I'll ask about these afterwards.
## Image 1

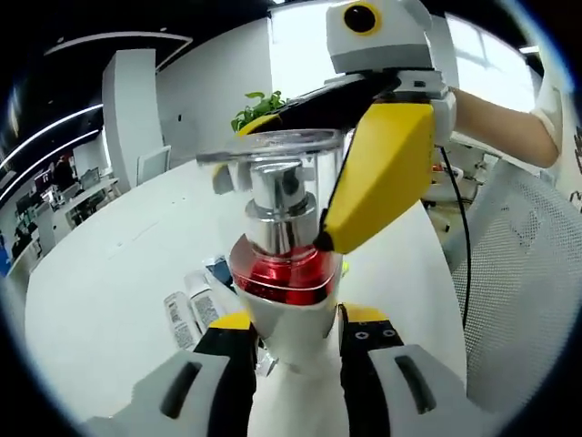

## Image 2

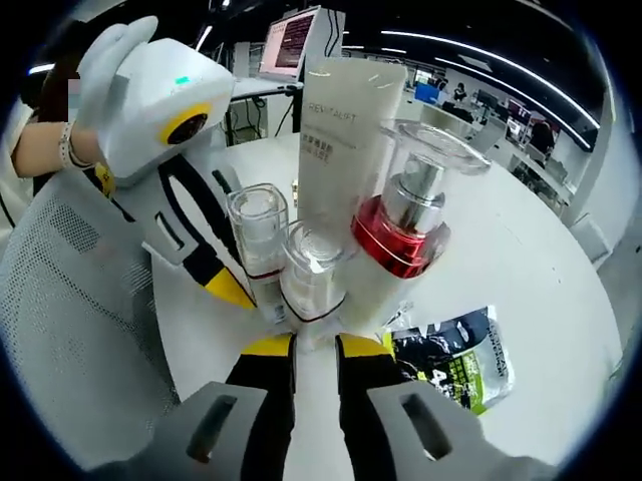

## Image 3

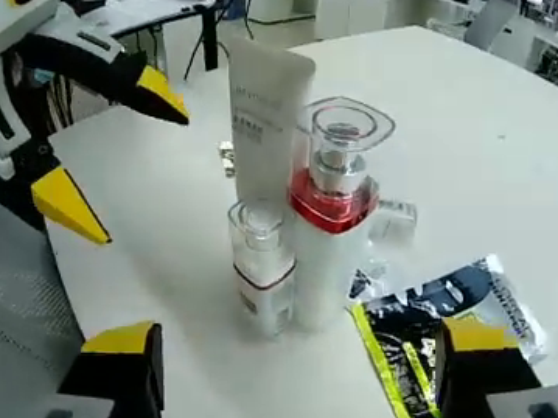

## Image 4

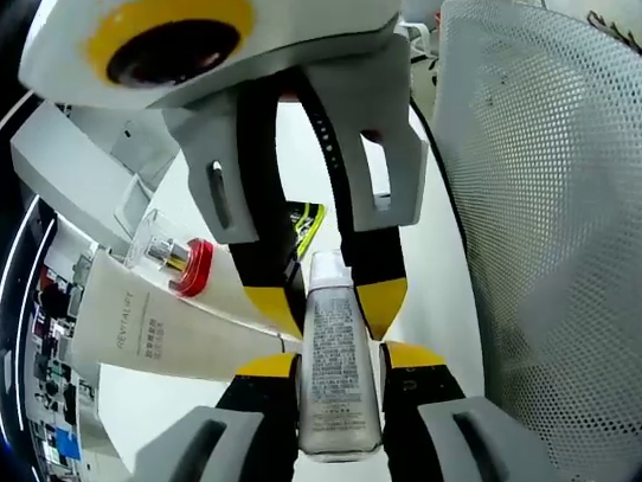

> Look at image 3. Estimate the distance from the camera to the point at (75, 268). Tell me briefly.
Maybe 268 mm.
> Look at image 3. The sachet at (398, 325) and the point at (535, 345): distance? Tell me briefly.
Roughly 135 mm in a straight line.
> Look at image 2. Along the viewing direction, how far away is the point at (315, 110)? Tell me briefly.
The point at (315, 110) sits about 89 mm away.
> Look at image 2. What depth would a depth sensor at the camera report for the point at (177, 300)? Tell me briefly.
Close to 177 mm.
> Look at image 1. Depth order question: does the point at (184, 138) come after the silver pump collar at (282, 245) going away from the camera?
yes
